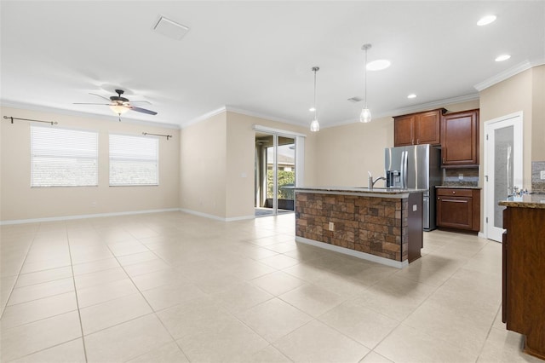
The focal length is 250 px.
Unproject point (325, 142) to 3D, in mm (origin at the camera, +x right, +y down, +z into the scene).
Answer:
(1710, -1245, 7973)

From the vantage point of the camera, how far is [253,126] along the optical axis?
21.5 feet

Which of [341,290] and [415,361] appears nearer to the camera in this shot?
[415,361]

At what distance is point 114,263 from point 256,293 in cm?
202

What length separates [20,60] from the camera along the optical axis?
3506 millimetres

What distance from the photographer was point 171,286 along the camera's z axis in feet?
8.09

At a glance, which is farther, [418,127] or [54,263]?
[418,127]

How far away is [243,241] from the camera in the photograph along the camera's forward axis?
4.21 metres

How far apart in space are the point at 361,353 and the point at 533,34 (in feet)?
13.1

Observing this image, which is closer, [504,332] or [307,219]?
[504,332]

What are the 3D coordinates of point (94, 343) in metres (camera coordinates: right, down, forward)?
(-1.16, 1.06, 1.61)

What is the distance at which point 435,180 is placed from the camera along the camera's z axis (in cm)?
519

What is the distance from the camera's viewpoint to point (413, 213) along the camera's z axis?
10.7 ft

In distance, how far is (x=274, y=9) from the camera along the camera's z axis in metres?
2.49

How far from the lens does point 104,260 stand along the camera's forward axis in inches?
128

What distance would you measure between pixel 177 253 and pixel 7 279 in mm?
1713

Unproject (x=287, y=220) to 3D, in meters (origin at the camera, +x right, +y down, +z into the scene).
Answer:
(0.38, 0.99, 6.33)

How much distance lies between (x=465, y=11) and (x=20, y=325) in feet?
15.5

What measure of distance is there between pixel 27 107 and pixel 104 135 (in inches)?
62.1

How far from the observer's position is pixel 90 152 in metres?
6.66

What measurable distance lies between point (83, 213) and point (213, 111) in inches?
172

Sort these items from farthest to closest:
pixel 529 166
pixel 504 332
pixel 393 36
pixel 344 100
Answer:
pixel 344 100 → pixel 529 166 → pixel 393 36 → pixel 504 332

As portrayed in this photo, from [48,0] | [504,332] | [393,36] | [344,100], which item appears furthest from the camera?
[344,100]
